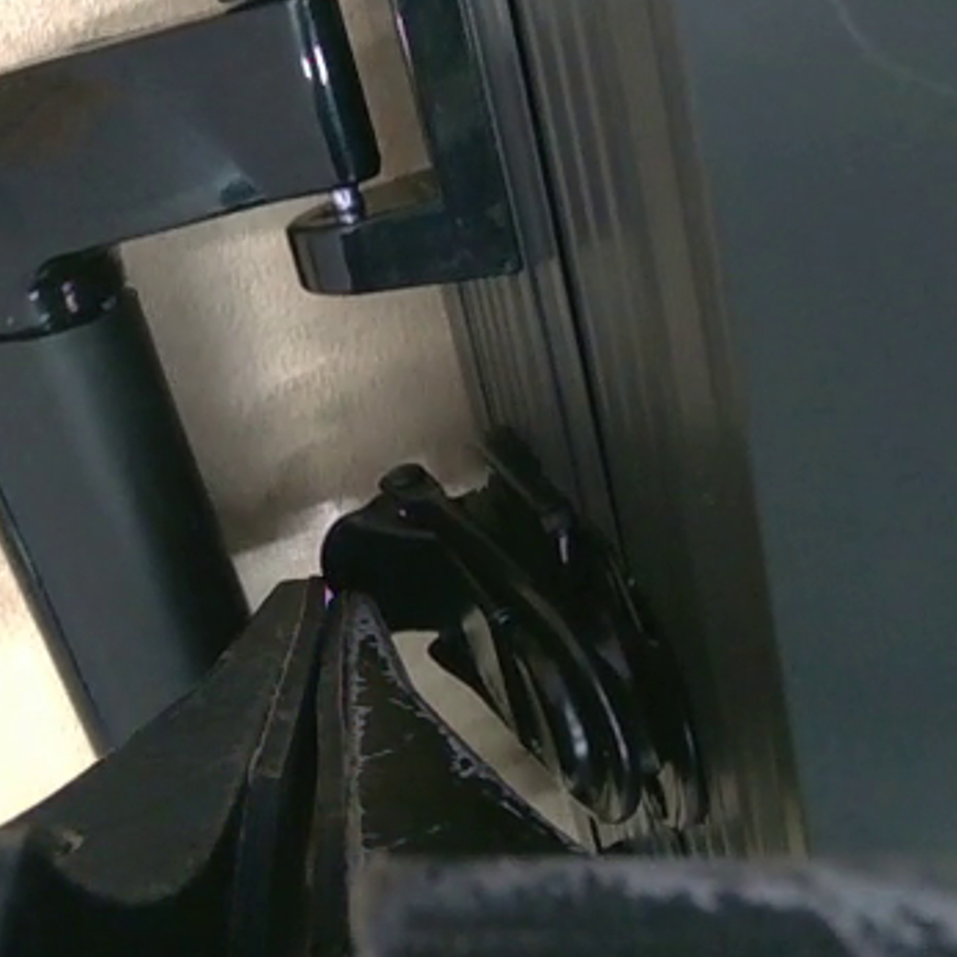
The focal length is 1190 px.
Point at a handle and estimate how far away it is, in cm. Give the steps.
Pixel: (59, 406)
Edges: (10, 552), (202, 483)
Apparent size = √((202 − 10)² + (552 − 483)²) = 204 px
Actual size ≈ 2.4 cm
Distance from the camera = focal length × actual size / apparent size = 1190 × 2.4 / 204 = 14.0 cm
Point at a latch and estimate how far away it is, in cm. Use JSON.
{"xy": [188, 122], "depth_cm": 11.1}
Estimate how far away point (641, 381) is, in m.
0.09
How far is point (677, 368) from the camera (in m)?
0.08
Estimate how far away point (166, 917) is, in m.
0.04
